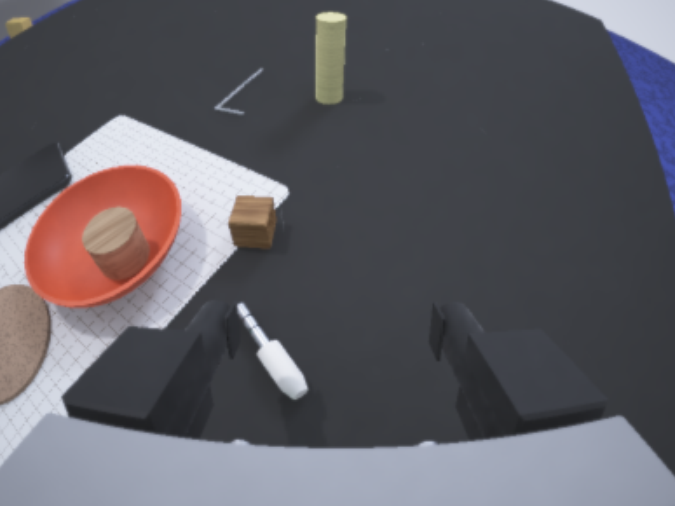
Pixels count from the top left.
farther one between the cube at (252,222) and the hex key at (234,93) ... hex key
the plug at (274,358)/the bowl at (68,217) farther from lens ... bowl
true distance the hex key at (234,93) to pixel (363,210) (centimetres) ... 18.9
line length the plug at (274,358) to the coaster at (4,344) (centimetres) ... 17.6
